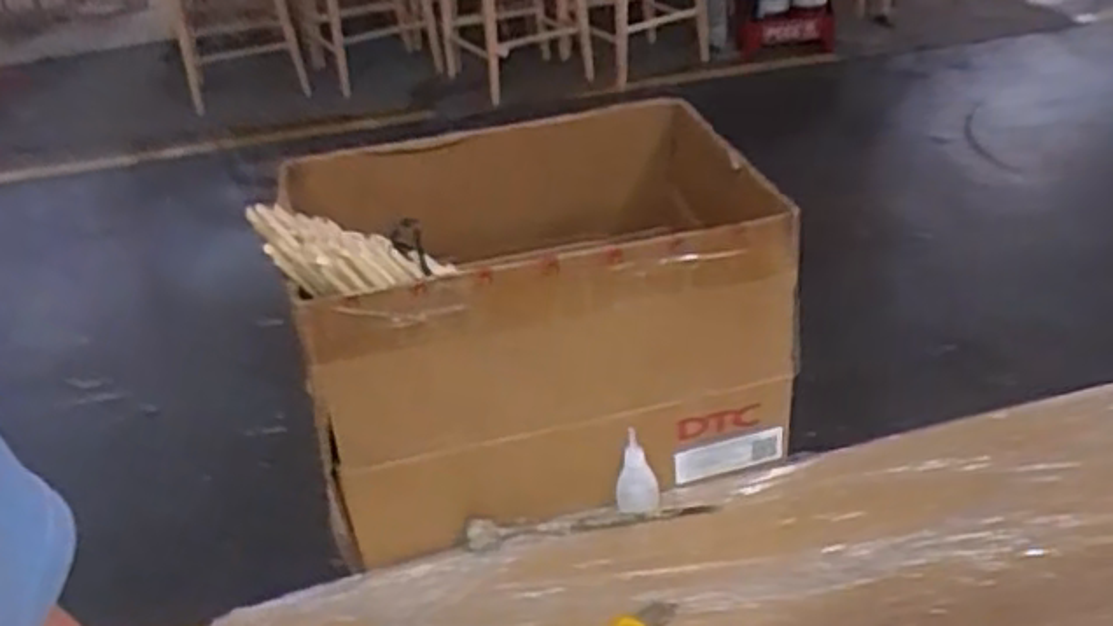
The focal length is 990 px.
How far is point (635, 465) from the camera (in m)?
0.813
